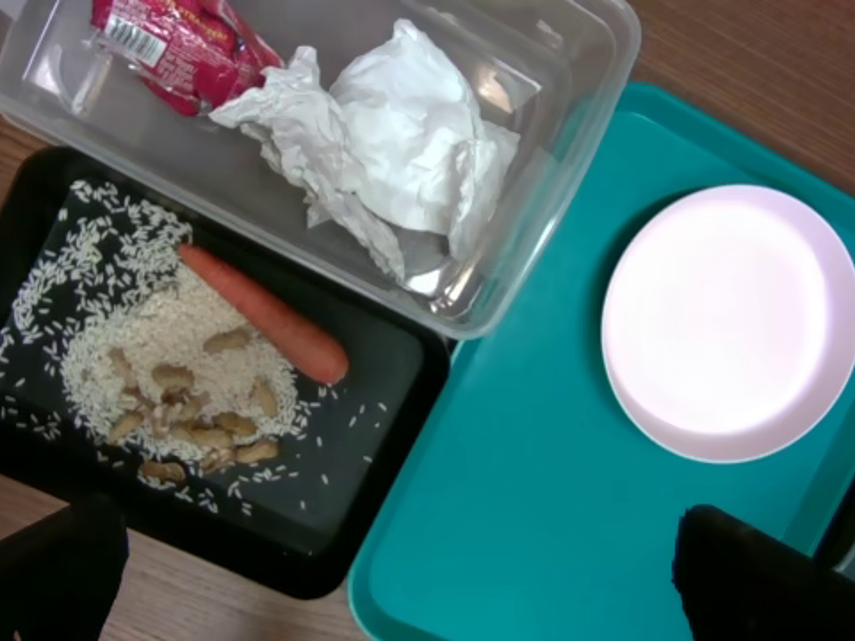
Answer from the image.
depth reading for the red wrapper near (196, 52):
33.9cm.
depth reading for the carrot near (307, 346):
35.5cm.
depth reading for the black tray near (287, 549):
38.8cm.
depth reading for the round white plate near (734, 305):
40.0cm.
left or right from the jaws to the red wrapper near (196, 52):
Left.
gripper-frame vertical shift to the red wrapper near (196, 52):
Up 6.6cm.
gripper-frame in-plane end effector move to the black tray near (287, 549):
Left 7.7cm, then down 23.6cm.
